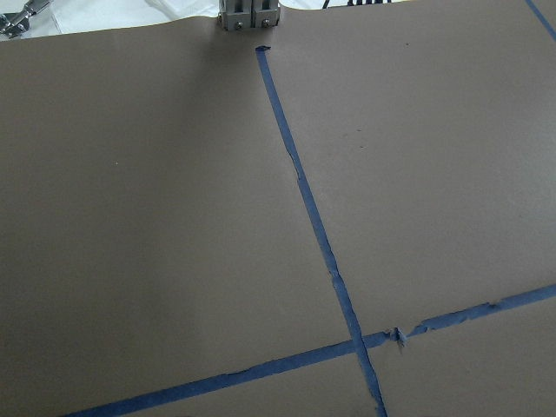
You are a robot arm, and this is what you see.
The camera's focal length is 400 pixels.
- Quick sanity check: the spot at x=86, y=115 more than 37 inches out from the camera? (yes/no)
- no
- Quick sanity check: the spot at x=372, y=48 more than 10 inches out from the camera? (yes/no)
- yes
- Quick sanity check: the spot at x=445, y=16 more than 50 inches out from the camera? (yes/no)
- no
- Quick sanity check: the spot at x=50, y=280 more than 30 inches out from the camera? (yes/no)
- no
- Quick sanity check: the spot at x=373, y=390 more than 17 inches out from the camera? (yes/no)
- no
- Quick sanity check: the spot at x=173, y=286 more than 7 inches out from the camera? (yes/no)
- yes
